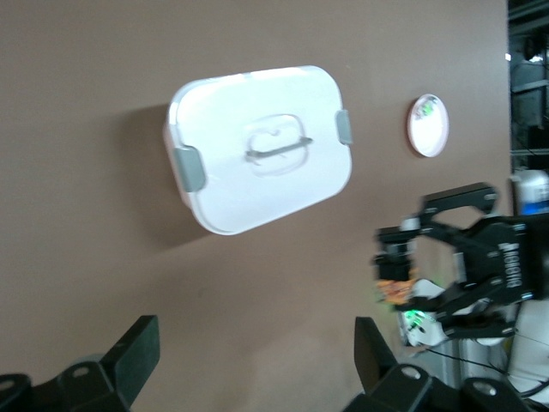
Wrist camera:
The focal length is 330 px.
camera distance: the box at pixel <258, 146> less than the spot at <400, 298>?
nope

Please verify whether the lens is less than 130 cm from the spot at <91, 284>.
yep

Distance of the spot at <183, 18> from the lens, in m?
Roughly 0.596 m from the viewpoint.

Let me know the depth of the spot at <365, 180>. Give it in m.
Somewhere near 0.888 m.

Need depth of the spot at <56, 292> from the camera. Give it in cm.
Maybe 53.4 cm.

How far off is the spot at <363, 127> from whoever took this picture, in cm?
Looks like 86.5 cm.

